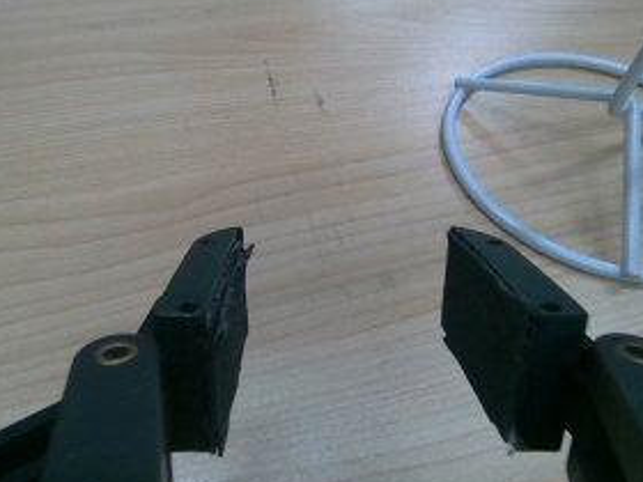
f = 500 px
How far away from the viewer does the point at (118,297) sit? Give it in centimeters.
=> 17.2 cm
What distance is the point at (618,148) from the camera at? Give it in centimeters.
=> 23.1 cm
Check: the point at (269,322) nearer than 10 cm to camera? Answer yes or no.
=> No
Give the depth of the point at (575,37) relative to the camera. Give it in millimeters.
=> 283 mm
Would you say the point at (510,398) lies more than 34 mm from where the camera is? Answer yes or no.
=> Yes
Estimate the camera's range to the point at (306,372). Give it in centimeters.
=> 16.1 cm
